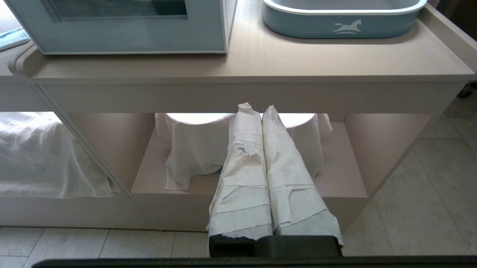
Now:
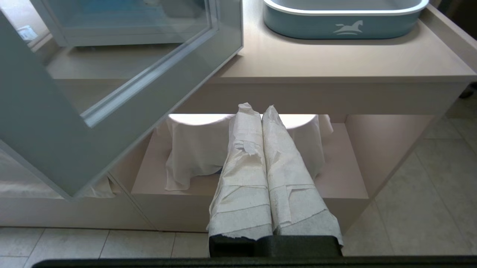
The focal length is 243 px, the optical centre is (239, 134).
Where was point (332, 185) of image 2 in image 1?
[331, 184]
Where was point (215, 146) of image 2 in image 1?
[214, 145]
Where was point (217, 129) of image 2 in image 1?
[216, 129]
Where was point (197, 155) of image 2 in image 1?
[197, 155]
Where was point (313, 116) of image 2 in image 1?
[313, 115]
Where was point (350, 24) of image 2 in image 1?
[349, 24]
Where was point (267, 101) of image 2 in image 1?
[267, 101]
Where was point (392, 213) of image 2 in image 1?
[391, 212]
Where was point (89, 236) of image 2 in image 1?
[89, 236]
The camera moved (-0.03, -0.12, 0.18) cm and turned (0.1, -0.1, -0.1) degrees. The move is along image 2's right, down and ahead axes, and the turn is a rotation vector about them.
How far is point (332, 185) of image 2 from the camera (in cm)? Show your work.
Same point in image 1: (331, 184)
Lens distortion: small
With the camera's turn undone = (331, 184) rotated by (-0.1, 0.1, 0.1) degrees = (331, 185)
Disparity in x = 331 - 332 = -1 px, too small to triangulate
Depth ≈ 83.8 cm
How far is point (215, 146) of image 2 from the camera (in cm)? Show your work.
Same point in image 1: (214, 145)
Lens distortion: small
With the camera's turn undone = (214, 145) rotated by (-0.1, 0.1, 0.1) degrees = (214, 145)
Disparity in x = 214 - 215 = -1 px, too small to triangulate
Depth ≈ 76.4 cm
